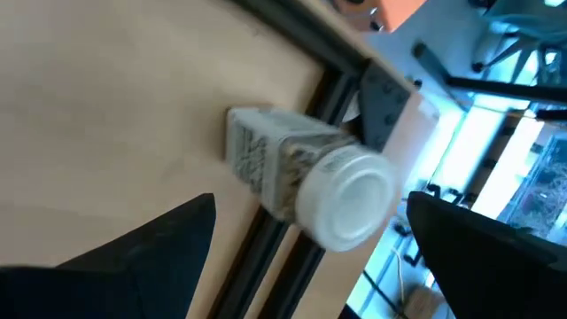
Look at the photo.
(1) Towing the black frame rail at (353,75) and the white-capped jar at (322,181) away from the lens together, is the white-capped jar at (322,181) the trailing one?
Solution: Yes
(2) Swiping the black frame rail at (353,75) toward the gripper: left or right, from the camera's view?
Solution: Left
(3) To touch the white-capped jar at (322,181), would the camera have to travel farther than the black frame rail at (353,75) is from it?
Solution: No
